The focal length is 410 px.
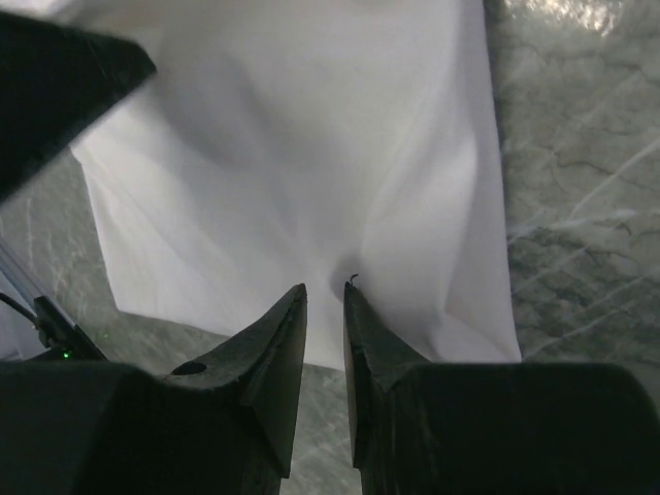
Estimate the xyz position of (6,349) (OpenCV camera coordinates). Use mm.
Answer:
(-539, 168, 652)

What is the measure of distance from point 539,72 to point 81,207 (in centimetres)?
33.6

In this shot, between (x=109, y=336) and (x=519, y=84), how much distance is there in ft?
1.320

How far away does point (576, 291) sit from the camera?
0.382 feet

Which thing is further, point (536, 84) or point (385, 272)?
point (385, 272)

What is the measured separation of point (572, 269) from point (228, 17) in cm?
14.9

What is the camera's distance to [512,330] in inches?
5.20

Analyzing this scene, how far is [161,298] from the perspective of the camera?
10.62 inches

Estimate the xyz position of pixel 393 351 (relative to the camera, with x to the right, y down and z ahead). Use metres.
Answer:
(0.012, 0.023, 0.086)

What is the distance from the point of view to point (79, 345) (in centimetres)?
42.6

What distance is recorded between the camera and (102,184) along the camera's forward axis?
0.252 m

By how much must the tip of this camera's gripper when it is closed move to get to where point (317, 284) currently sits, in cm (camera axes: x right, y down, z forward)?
(-0.4, -0.1, 3.1)

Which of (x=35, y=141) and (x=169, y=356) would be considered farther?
(x=169, y=356)

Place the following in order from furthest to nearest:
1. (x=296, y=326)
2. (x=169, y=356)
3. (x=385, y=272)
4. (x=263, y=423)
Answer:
1. (x=169, y=356)
2. (x=385, y=272)
3. (x=296, y=326)
4. (x=263, y=423)

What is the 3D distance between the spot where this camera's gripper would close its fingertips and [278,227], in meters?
0.048

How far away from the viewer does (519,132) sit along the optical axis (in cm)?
11.2

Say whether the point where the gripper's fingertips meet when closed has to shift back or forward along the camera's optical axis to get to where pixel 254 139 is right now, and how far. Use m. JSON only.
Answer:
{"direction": "forward", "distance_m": 0.022}

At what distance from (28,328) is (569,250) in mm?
680

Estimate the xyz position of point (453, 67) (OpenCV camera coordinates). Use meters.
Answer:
(0.032, -0.050, 0.114)

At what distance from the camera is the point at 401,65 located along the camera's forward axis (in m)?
0.122

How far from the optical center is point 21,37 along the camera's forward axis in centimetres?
11.6

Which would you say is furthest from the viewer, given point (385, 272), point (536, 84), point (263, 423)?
point (385, 272)

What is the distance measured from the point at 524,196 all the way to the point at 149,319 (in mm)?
285

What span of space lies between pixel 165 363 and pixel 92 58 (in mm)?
251

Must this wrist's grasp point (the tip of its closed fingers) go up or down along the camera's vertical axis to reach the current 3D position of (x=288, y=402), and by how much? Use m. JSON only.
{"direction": "down", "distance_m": 0.029}

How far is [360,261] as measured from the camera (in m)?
0.161

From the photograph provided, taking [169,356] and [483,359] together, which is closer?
[483,359]
